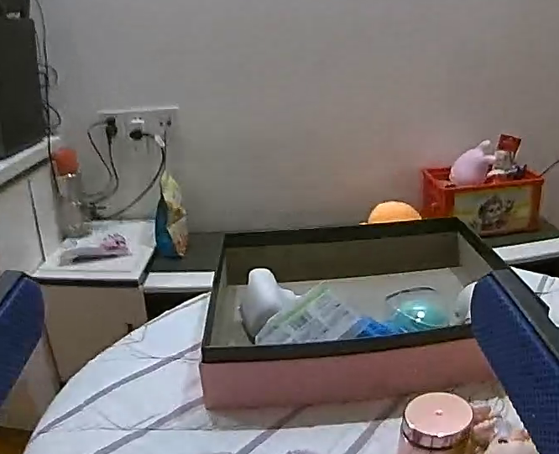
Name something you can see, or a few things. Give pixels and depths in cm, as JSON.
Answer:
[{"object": "pink round jar", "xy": [432, 436], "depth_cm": 28.7}, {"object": "low cabinet", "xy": [533, 243], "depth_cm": 133.6}, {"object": "pink box", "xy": [341, 374], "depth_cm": 38.5}]

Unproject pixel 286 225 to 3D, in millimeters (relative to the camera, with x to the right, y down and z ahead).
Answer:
(22, -5, 1610)

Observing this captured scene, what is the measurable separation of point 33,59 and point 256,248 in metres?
1.104

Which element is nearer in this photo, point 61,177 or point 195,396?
point 195,396

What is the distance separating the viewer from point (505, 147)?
1.521m

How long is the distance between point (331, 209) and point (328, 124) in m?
0.265

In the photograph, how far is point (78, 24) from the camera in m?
1.377

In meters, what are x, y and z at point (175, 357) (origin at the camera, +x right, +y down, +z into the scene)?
(-0.092, 0.122, 0.460)

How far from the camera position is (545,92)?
1493mm

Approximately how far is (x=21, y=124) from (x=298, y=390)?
1210 millimetres

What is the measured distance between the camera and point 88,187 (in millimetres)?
1541

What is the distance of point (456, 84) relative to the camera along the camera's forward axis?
1475mm

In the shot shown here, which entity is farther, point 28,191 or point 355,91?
point 355,91

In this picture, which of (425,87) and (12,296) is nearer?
(12,296)

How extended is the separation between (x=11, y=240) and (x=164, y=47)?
2.304 feet

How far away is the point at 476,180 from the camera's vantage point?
140.4cm

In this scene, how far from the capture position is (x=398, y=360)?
0.383 m

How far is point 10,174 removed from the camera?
1.137 m
